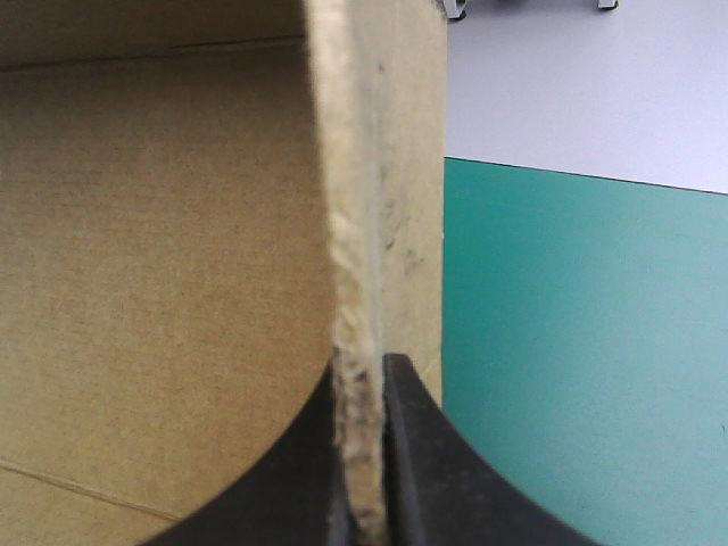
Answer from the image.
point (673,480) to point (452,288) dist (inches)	10
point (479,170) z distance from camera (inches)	25
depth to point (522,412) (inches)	19
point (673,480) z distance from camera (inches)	16
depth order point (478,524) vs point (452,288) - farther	point (452,288)
